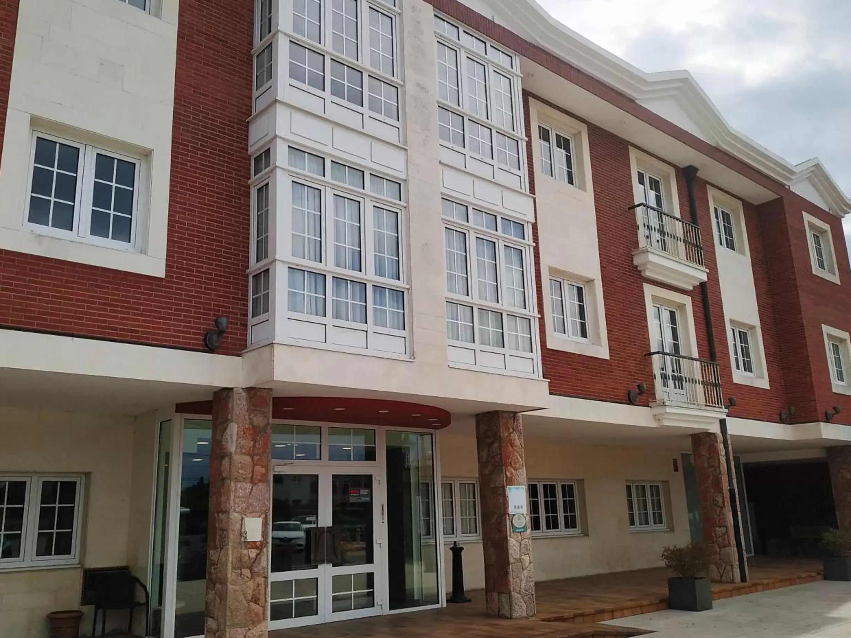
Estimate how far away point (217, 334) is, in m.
8.305
